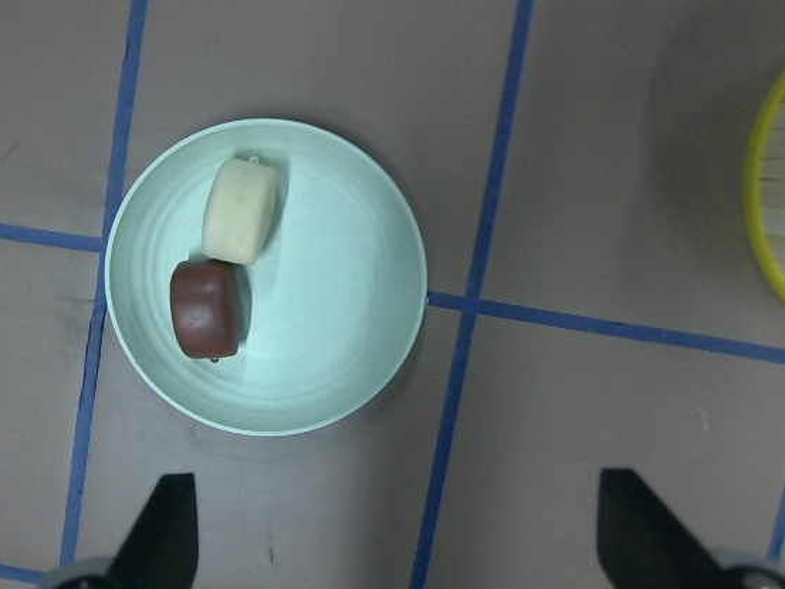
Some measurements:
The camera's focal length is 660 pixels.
Q: Looking at the wrist camera feed, what's the up/down separation between the plate at (332, 290) and the gripper's pointing line? (Unit: metres)
A: 0.005m up
Q: In the left-right direction, how far is the plate at (332, 290) from the fingers? (Unit: metres)
A: 0.018m to the left
Q: What distance along the pointing axis separates the jaws from the plate at (332, 290)? (Unit: metres)
A: 0.257m
